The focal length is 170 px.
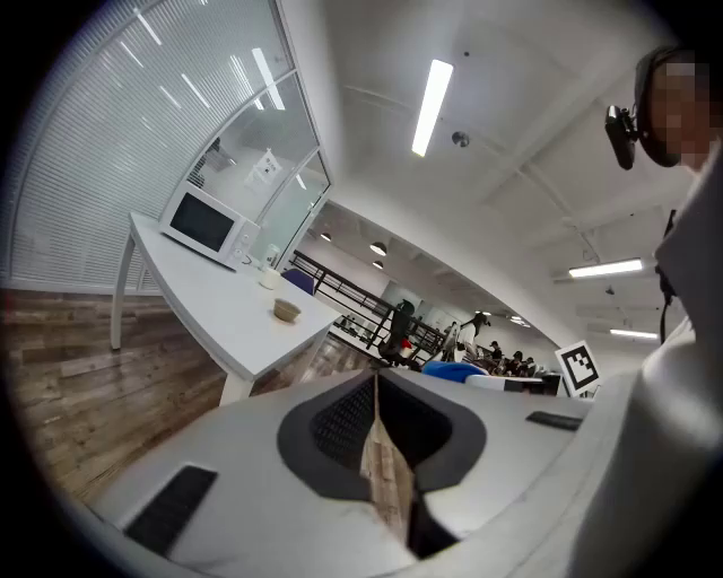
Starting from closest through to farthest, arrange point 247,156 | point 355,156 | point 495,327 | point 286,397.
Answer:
point 286,397 → point 247,156 → point 355,156 → point 495,327

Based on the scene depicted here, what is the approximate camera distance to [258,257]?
2399mm

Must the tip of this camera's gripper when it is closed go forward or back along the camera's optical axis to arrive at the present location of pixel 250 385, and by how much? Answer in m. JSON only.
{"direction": "forward", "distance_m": 0.173}

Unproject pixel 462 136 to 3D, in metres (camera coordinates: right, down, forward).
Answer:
(0.935, -1.538, 1.299)

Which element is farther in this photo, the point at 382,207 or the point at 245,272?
the point at 382,207

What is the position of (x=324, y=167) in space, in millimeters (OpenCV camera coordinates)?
(-791, -1962, 2475)

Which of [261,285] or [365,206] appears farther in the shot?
[365,206]

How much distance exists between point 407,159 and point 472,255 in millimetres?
2298

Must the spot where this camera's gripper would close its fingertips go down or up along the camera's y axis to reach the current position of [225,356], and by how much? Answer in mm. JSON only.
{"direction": "down", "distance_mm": 98}

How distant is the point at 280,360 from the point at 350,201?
11.019 ft

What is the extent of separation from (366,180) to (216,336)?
12.230ft

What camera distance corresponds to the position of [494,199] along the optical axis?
2591 mm

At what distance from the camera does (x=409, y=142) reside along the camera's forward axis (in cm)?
235.5

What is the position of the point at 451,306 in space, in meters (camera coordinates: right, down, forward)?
(2.187, 0.612, 4.433)

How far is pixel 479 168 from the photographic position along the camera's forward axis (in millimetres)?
2154

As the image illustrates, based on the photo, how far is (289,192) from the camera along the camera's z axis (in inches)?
87.60

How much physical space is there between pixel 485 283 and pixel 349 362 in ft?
9.851

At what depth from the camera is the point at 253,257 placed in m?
1.237

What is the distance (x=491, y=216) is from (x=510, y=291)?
5.547 ft

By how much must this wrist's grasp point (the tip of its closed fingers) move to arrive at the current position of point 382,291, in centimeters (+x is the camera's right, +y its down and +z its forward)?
(27.9, 14.9, 452.8)

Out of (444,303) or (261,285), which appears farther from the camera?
(444,303)

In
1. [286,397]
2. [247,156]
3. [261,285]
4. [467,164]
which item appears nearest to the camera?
[286,397]

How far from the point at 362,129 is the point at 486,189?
2462mm

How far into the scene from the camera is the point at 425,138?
1.593 m

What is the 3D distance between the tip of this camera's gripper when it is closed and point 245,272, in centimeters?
103.0

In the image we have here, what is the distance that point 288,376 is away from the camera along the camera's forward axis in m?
1.305

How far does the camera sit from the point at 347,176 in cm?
321.0
